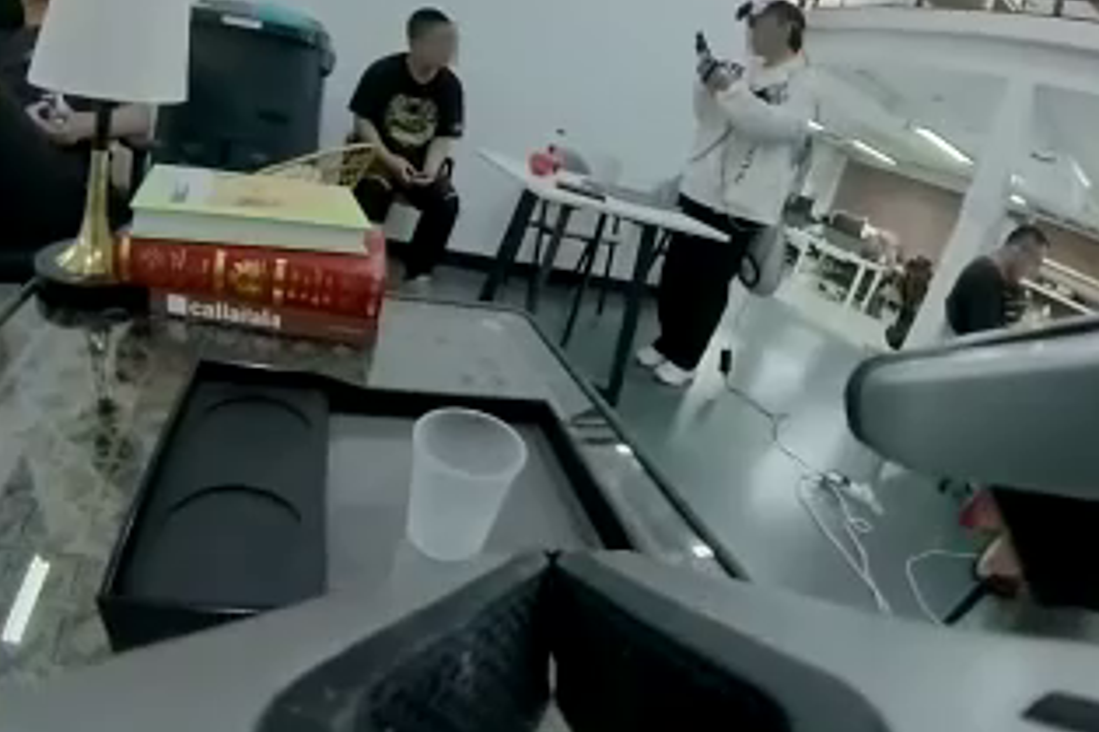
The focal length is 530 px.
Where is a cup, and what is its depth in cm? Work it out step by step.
Position in the image: (463, 485)
Edges: (409, 481), (510, 489)
Span in pixels = √((510 − 409)² + (489 − 481)²) = 101 px
Actual span ≈ 5.9 cm
Distance from the camera = focal length × actual span ÷ span in pixels = 530 × 5.9 ÷ 101 = 31.0 cm
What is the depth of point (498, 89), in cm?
250.2
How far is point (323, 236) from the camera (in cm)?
52.5
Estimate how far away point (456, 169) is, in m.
2.577
